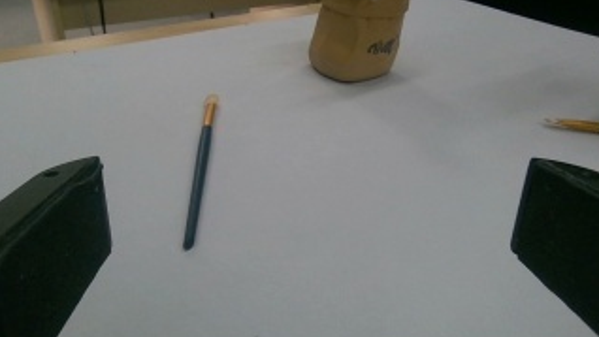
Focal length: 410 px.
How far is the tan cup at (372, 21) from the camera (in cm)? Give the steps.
Actual size ≈ 7.2 cm
Edge pixels: (321, 7), (400, 29)
Size in the image = √((400 − 321)² + (29 − 7)²) = 82 px
Distance = focal length × actual size / size in the image = 410 × 7.2 / 82 = 36.0 cm
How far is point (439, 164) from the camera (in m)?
0.277
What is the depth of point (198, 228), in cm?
21.5
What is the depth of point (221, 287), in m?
0.187
